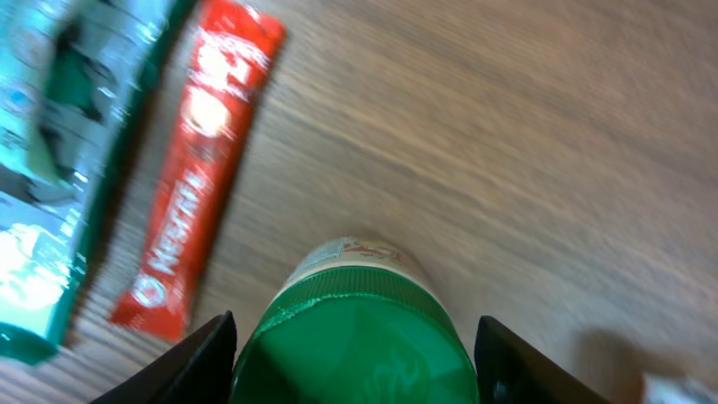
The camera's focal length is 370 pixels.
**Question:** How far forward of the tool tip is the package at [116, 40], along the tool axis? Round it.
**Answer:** The axial distance from the jaws to the package at [116, 40] is 10 centimeters.

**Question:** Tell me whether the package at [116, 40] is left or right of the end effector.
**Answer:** To reach the package at [116, 40], the hand has to go left.

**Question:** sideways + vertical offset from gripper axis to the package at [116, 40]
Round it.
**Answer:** The sideways and vertical offset from the gripper's axis to the package at [116, 40] is 10 centimeters to the left and 7 centimeters up.

